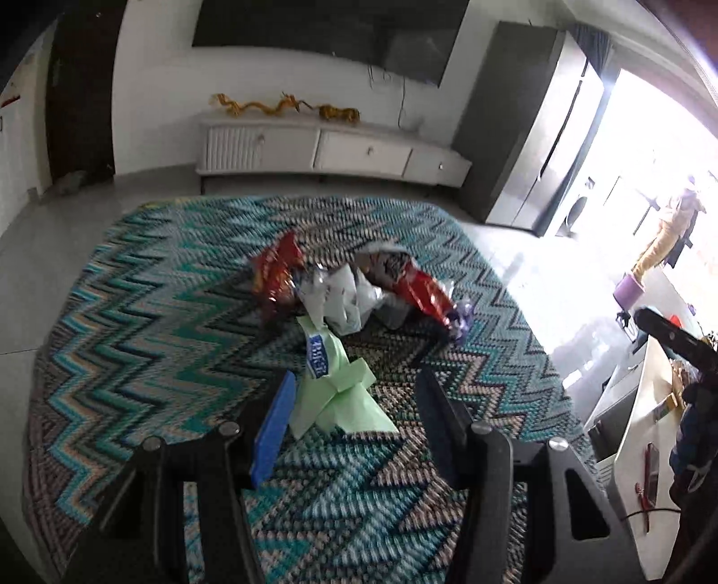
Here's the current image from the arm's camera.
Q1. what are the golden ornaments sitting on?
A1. the long white cabinet

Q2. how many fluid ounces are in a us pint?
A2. there are 16 us fluid ounces in a us pint.

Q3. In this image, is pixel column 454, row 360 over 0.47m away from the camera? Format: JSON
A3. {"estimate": false}

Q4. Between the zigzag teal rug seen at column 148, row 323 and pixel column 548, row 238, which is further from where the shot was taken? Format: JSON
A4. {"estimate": "pixel column 548, row 238"}

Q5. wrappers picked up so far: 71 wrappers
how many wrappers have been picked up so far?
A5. 71 wrappers

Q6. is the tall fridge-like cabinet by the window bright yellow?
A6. no, it's grey.

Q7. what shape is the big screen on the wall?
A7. it's a wide rectangle.

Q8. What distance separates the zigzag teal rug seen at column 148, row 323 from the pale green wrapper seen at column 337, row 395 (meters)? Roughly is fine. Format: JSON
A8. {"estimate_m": 0.18}

